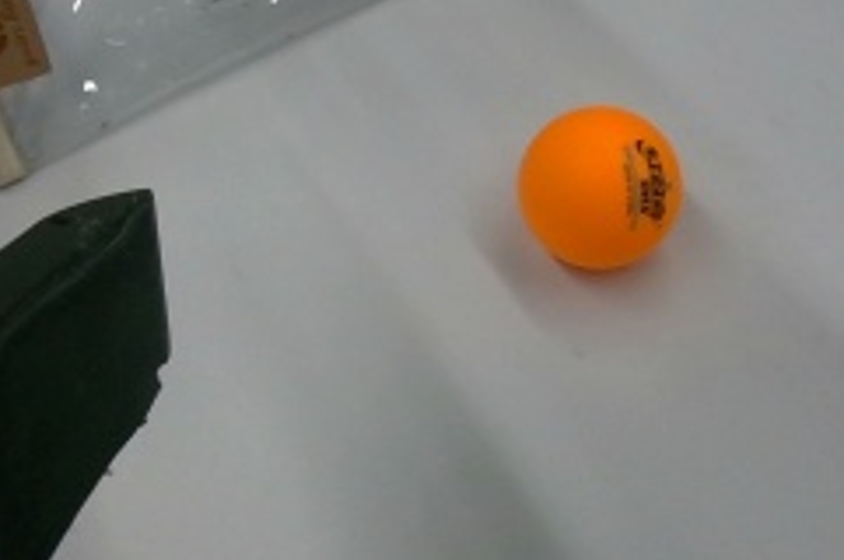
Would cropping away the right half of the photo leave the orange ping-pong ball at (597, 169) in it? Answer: no
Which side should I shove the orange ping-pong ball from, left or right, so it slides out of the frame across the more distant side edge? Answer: right
